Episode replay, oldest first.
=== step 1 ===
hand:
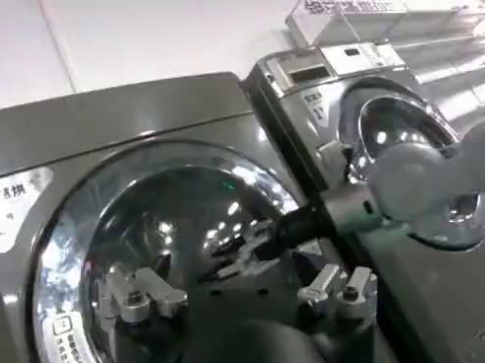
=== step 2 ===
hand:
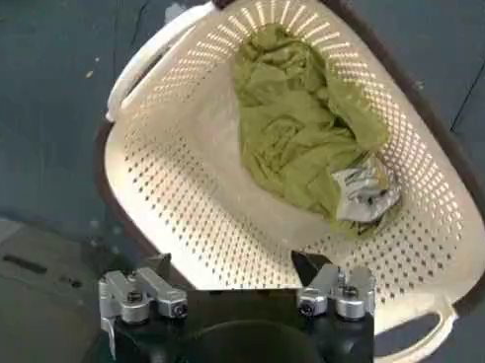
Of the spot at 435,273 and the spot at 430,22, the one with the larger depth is the spot at 430,22.
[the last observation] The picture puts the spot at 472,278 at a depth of 36 cm.
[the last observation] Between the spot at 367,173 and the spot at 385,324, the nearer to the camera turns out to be the spot at 385,324.
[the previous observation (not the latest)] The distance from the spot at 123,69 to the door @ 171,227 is 137 cm.
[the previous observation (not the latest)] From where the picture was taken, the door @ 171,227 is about 62 cm away.
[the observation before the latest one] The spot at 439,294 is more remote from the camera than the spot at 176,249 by 14 cm.
